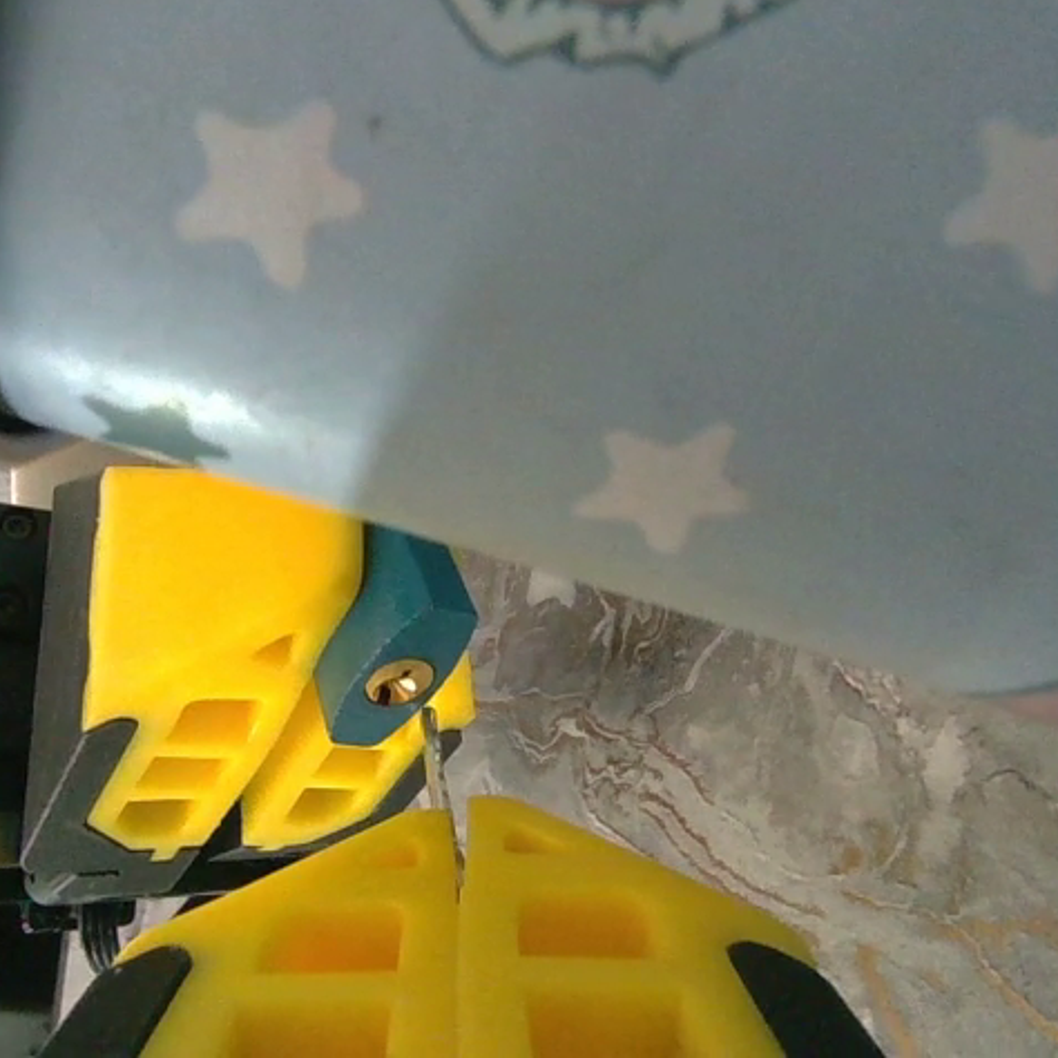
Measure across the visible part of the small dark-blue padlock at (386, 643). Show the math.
Real size ≈ 1.3 cm
Edges: (338, 625), (453, 668)
Apparent size = √((453 − 338)² + (668 − 625)²) = 123 px
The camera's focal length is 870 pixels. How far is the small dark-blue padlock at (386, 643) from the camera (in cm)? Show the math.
Distance from the camera = focal length × real size ÷ apparent size = 870 × 1.3 ÷ 123 = 9.2 cm
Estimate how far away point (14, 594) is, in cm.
13.9
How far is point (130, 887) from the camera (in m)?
0.122
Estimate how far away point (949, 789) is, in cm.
10.5
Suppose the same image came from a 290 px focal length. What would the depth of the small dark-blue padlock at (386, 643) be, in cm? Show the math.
Distance from the camera = focal length × real size ÷ apparent size = 290 × 1.3 ÷ 123 = 3.1 cm
